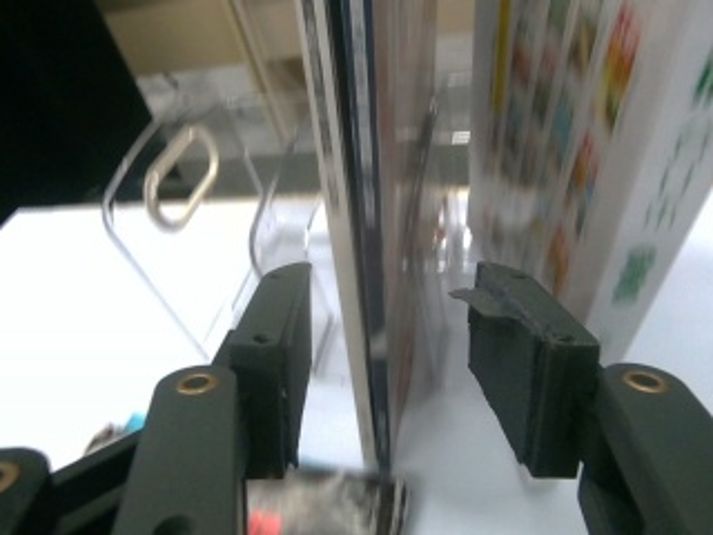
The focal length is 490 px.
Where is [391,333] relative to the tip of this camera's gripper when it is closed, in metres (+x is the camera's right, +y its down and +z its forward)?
(0.006, 0.018, 0.069)

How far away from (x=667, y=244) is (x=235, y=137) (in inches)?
11.84

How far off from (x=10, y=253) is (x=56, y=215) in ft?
0.205

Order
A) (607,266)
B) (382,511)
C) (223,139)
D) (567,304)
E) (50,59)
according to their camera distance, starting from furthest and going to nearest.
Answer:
(50,59) → (223,139) → (382,511) → (567,304) → (607,266)

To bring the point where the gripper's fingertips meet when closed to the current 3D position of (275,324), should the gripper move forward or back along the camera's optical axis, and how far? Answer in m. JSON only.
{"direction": "back", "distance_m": 0.036}

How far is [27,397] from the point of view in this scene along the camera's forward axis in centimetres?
35.6

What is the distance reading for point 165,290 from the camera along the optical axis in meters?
0.409

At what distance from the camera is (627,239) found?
12.4cm

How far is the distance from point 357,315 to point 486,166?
18.0cm

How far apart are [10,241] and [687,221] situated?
607 mm

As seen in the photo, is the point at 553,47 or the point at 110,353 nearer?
the point at 553,47

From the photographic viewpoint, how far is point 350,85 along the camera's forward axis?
9.6 centimetres

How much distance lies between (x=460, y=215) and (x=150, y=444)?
352 millimetres

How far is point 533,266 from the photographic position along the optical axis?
21.5 centimetres

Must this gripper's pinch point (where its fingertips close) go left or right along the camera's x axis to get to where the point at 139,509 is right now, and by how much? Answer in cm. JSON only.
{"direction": "left", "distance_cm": 2.9}

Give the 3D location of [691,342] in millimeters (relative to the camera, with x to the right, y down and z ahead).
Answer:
(192, 43, 279)

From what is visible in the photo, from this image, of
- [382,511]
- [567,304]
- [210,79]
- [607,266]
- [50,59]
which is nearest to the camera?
[607,266]

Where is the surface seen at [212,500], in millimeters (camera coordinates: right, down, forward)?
(-14, 23, 48)

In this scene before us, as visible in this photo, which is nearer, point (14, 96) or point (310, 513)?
point (310, 513)

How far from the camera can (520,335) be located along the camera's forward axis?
0.077 meters

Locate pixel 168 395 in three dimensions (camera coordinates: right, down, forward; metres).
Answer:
(-0.025, 0.017, 0.064)

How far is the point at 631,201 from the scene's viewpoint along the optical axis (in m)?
0.115

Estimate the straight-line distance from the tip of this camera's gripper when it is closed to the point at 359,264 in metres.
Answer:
0.037

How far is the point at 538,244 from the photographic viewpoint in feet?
0.678

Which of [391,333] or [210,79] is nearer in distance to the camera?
[391,333]

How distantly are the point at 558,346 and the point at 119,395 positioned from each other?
1.131 ft

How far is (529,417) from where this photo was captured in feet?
0.246
